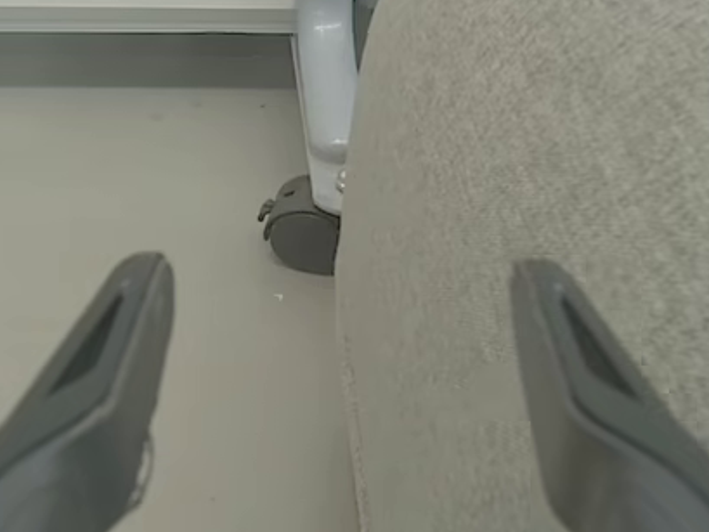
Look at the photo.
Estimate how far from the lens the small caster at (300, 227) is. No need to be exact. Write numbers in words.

Fifty-one centimetres

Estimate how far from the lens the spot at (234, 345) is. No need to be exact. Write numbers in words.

Forty-eight centimetres

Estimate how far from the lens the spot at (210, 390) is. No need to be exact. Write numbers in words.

Forty-six centimetres

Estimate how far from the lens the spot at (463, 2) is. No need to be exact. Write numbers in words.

Twenty-one centimetres

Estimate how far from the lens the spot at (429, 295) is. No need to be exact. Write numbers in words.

Twenty centimetres

